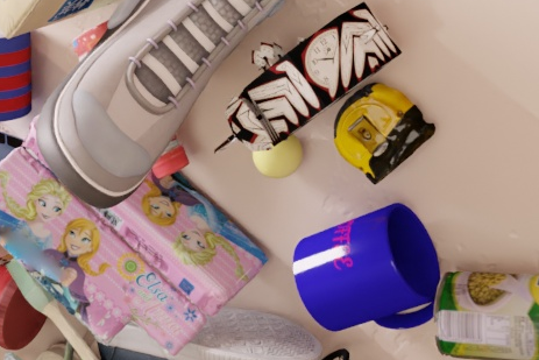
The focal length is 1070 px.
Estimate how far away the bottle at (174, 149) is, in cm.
90.2
